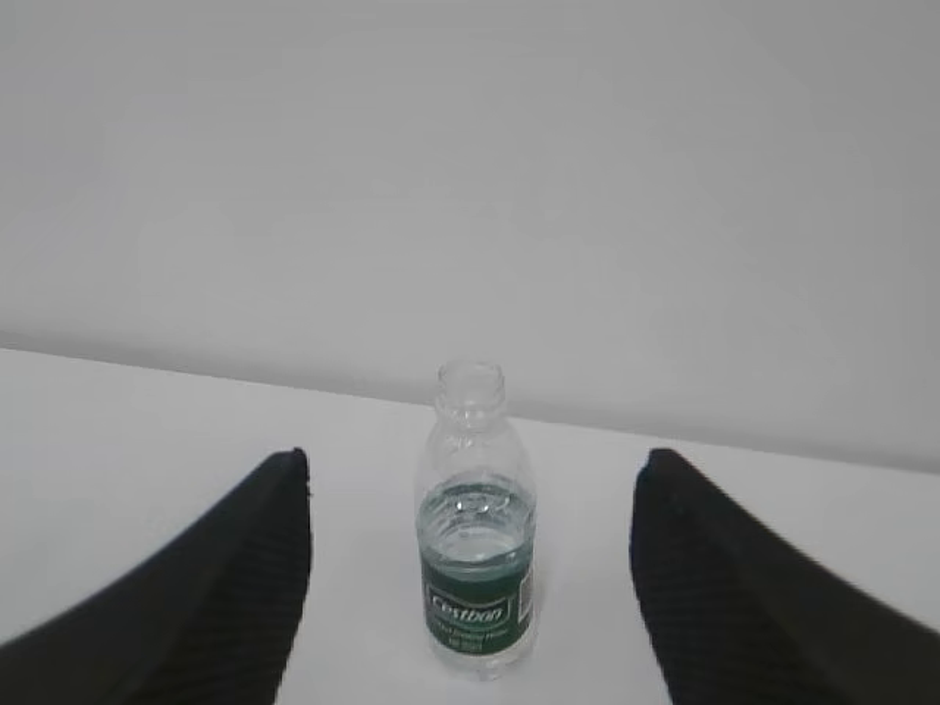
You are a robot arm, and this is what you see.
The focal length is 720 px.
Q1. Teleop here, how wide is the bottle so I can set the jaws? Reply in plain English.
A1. Around 57 mm across.

